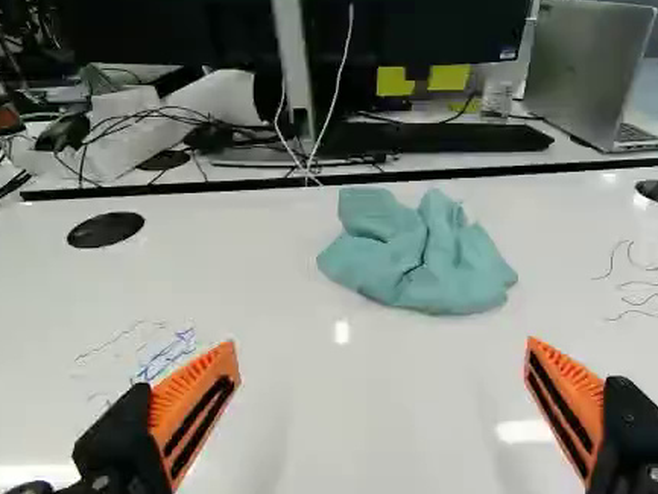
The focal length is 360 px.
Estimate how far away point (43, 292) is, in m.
0.377
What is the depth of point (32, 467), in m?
0.241
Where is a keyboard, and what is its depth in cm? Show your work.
Pixel: (347, 139)
Endpoints: (322, 140), (542, 134)
Size in pixels = √((542 - 322)² + (140 - 134)²) = 220 px
Actual size ≈ 41.7 cm
Distance from the camera = focal length × actual size / size in pixels = 360 × 41.7 / 220 = 68.2 cm
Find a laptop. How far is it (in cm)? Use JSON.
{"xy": [590, 43], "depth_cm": 64.3}
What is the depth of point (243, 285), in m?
0.391
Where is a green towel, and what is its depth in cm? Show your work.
Pixel: (424, 260)
Endpoints: (342, 224), (515, 281)
Size in pixels = √((515 - 342)² + (281 - 224)²) = 182 px
Actual size ≈ 20.9 cm
Distance from the camera = focal length × actual size / size in pixels = 360 × 20.9 / 182 = 41.3 cm
